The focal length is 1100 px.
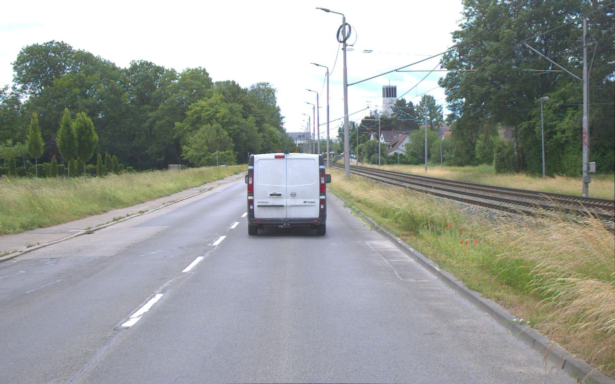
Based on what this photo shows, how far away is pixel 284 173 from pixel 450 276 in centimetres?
975

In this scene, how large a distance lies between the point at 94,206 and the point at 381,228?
479 inches

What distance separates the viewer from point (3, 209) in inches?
1096

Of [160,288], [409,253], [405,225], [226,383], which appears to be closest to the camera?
[226,383]

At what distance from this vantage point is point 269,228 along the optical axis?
25165mm

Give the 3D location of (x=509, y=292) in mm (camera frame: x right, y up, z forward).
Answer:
(2368, -1213, 12763)

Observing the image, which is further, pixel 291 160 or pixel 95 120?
pixel 95 120

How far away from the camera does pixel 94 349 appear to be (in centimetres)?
958

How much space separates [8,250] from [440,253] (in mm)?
8924

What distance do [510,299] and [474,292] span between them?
4.60 ft

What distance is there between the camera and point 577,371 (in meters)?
8.25

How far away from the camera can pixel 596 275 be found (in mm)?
9415

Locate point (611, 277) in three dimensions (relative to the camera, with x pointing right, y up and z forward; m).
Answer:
(2.41, -0.70, 8.62)

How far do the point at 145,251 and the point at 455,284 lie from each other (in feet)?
28.1

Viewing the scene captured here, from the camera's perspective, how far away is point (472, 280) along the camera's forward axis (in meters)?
14.3

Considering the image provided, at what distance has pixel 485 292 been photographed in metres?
13.0

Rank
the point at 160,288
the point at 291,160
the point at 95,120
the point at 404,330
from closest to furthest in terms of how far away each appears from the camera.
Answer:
the point at 404,330, the point at 160,288, the point at 291,160, the point at 95,120

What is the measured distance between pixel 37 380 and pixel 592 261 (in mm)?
4496

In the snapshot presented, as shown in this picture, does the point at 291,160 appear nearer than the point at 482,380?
No

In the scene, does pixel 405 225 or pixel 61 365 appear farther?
pixel 405 225

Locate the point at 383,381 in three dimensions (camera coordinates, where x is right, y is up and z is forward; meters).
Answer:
(0.58, -1.43, 8.19)

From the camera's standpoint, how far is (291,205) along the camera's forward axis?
24.6 meters

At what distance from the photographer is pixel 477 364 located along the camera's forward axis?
8.87m
